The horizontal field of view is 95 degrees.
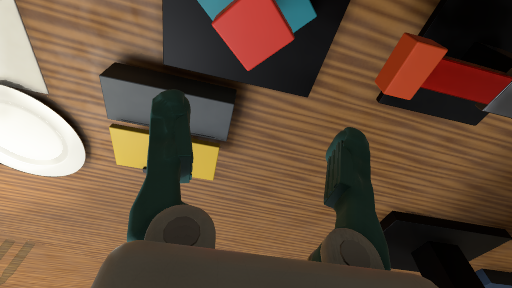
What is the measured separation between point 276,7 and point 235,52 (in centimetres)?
5.0

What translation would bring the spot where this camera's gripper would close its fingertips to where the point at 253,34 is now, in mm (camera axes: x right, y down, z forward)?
(-6, -84, 81)

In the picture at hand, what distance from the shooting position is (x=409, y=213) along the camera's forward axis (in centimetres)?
64.2

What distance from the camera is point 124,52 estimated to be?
371mm

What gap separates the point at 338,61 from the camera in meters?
0.375

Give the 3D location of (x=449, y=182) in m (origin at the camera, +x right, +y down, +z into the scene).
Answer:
(0.456, 0.091, 0.560)

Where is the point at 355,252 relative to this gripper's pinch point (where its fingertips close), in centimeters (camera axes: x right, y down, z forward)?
(2.6, 4.1, -5.2)

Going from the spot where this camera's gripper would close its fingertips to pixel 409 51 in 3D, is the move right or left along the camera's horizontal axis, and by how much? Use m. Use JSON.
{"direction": "right", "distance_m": 0.147}

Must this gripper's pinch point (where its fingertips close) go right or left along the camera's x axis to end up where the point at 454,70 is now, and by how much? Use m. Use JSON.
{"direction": "right", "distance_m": 0.212}

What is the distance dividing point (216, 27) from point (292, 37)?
0.065 metres

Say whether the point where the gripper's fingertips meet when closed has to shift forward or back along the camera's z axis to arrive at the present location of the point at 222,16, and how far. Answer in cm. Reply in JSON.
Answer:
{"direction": "forward", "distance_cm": 7.2}

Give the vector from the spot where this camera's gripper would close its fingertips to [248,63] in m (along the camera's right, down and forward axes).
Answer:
(-0.011, -0.065, 0.097)

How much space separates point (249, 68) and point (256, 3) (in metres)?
0.054

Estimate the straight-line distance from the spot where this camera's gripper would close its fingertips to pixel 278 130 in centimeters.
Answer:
34.7

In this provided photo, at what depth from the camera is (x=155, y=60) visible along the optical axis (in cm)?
37.8

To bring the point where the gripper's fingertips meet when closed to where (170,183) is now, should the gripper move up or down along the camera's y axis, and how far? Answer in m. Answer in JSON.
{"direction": "down", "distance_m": 0.022}

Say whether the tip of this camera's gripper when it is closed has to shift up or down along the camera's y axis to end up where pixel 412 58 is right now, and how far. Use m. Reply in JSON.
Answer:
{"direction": "up", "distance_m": 0.075}

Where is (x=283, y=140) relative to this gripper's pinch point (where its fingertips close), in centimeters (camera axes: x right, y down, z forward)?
(5.2, 0.2, 36.0)

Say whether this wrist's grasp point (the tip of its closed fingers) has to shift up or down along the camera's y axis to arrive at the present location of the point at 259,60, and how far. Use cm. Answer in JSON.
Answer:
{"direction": "up", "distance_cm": 6.7}

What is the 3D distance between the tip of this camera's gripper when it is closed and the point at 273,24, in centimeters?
11.8
